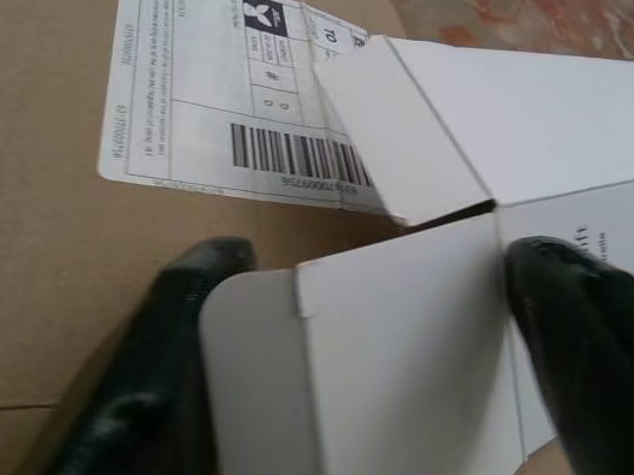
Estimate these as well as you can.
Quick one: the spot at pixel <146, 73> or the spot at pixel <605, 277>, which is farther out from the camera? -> the spot at pixel <146, 73>
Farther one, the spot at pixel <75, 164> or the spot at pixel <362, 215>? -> the spot at pixel <362, 215>
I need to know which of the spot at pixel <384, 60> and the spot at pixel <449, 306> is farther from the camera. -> the spot at pixel <384, 60>
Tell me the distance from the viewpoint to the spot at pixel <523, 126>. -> approx. 12.4cm
